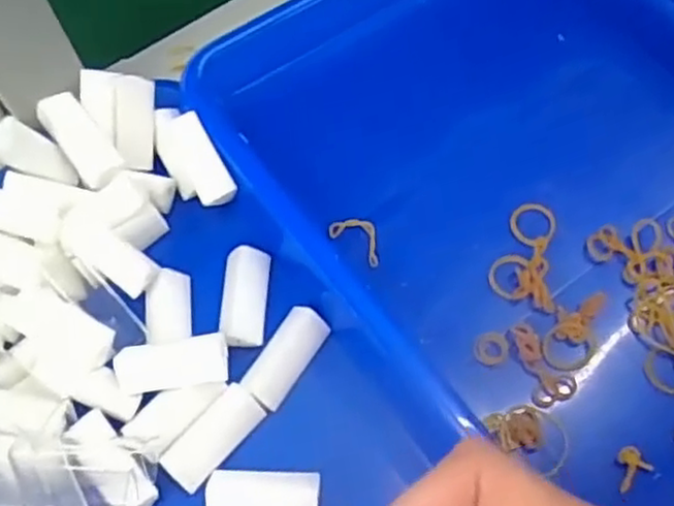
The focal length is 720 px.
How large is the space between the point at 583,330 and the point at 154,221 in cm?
20.9

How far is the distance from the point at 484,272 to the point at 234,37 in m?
0.180

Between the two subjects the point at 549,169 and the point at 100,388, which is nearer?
the point at 100,388

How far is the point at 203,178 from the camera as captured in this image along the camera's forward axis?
0.350 m

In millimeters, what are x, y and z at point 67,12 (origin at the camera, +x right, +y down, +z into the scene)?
(-160, -143, 429)

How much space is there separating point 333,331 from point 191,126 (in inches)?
4.82

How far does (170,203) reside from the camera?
0.364 metres

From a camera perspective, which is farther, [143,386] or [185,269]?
[185,269]

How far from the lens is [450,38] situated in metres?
0.426

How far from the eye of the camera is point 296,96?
39.9cm

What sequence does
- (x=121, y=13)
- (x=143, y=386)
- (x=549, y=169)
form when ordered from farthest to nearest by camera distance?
(x=121, y=13) > (x=549, y=169) > (x=143, y=386)

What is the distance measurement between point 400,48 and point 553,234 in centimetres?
14.9

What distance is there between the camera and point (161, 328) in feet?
1.101

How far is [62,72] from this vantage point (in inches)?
13.67

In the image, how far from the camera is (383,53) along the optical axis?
0.414 meters

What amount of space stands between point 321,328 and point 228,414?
55 millimetres

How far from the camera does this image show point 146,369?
30.5 centimetres

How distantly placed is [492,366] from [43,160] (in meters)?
0.233

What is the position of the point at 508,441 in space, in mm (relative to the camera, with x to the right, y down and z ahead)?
(73, 80, 305)

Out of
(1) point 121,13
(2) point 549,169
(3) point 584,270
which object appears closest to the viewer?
(3) point 584,270

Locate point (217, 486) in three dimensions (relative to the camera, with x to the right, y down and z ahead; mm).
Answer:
(-49, 95, 296)

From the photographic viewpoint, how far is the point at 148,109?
14.16 inches

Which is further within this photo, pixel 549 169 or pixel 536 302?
pixel 549 169
